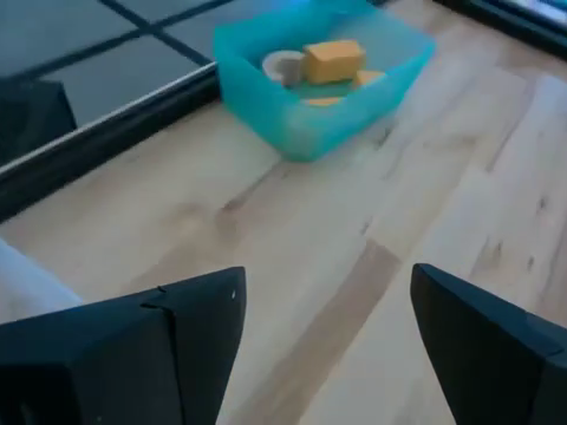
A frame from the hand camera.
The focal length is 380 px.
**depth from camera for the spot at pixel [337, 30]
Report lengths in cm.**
~42.0 cm.

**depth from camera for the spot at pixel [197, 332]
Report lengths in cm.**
~7.1 cm.

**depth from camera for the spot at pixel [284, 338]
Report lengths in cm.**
~23.8 cm.

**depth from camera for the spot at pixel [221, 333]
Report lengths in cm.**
~8.3 cm.

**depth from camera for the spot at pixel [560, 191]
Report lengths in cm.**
~35.9 cm.

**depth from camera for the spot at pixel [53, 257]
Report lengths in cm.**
~24.9 cm.

